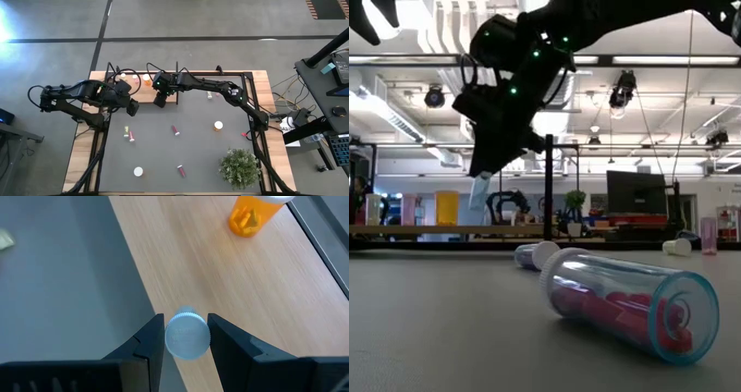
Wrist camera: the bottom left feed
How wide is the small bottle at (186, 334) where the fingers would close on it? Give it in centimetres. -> 2.7 cm
